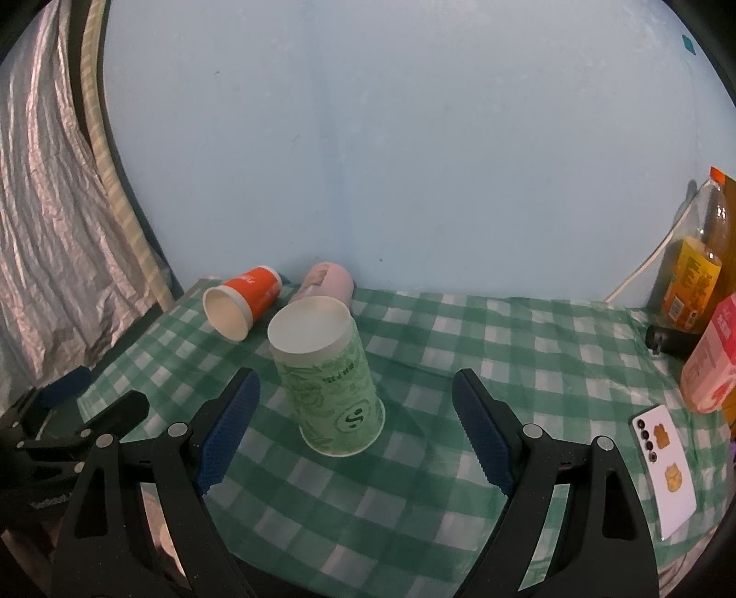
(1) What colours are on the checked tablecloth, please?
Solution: Green and white.
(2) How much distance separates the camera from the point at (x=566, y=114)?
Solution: around 20.7 cm
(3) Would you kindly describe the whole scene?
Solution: A table with a checked cloth stands against a pale blue wall, with several cups, a phone and a bottle on or around it. Crinkled silvery material hangs on the left, and dark gripper jaws reach in from the bottom of the view.
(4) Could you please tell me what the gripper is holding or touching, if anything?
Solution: The gripper does not appear to be holding anything, as its jaws are open.
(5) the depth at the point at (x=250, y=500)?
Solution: around 19.7 cm
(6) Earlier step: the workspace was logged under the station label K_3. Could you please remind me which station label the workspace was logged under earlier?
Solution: The workspace was logged under the station label K_3.
